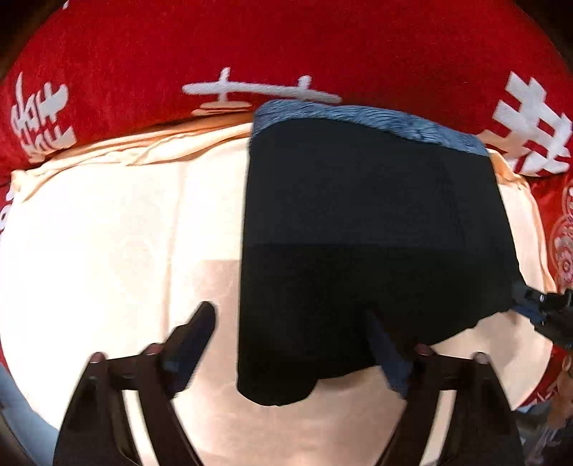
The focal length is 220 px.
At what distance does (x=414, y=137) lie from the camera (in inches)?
6.11

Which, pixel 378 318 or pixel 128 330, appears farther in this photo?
pixel 128 330

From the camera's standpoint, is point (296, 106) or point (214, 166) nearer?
point (296, 106)

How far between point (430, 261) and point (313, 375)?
0.104 m

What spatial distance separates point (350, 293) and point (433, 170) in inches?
5.06

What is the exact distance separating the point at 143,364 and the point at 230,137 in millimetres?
234

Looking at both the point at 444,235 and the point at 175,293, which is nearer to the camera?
the point at 444,235

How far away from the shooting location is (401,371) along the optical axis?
0.210ft

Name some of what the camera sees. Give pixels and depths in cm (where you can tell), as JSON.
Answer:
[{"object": "red blanket", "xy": [286, 47]}, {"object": "peach cloth", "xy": [107, 233], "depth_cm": 19.3}, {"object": "black pants", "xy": [372, 244], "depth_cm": 12.6}]

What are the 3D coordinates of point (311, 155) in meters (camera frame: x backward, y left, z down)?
(-0.141, -0.017, -0.060)

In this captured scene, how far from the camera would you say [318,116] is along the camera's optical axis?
0.152 meters

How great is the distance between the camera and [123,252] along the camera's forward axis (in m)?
0.192

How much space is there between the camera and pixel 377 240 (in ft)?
0.415

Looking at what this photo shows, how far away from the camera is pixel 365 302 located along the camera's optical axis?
0.115 m

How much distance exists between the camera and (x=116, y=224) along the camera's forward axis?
0.650ft

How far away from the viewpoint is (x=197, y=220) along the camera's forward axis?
0.685ft

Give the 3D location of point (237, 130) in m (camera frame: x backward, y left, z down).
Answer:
(-0.221, 0.055, -0.127)

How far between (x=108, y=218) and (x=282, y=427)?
0.288 meters
